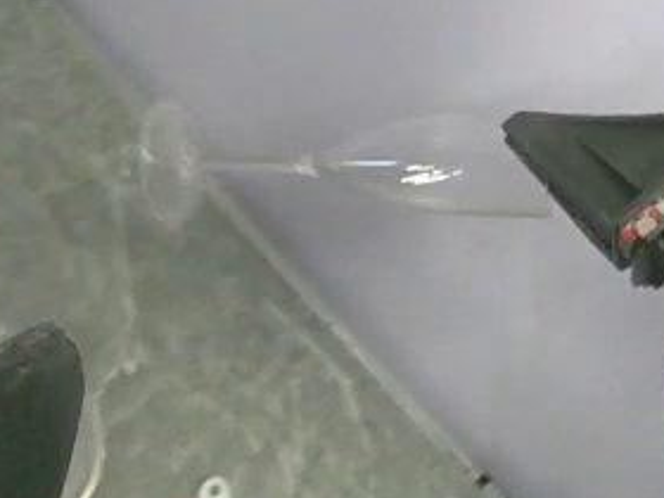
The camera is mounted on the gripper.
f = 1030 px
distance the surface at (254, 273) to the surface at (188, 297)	8 cm.
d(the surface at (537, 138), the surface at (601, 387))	42 cm.
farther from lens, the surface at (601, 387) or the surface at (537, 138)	The surface at (601, 387).
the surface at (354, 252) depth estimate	92 cm.
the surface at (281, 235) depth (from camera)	96 cm.
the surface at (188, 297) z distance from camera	81 cm.
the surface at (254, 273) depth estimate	88 cm.
